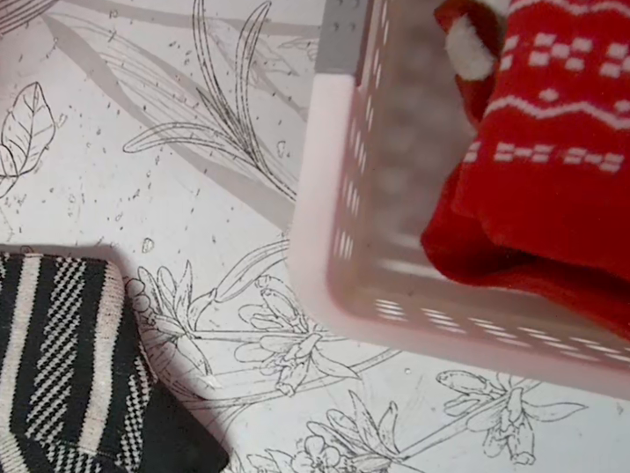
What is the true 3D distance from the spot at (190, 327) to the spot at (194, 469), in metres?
The real-world distance between the spot at (190, 327) and the spot at (194, 469) is approximately 0.056 meters.
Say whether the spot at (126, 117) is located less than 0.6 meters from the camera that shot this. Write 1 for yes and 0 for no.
1
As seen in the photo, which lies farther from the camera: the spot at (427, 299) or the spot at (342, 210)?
Looking at the spot at (427, 299) and the spot at (342, 210), the one further back is the spot at (427, 299).
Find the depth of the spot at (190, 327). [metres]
The picture puts the spot at (190, 327) at a depth of 0.253 meters.
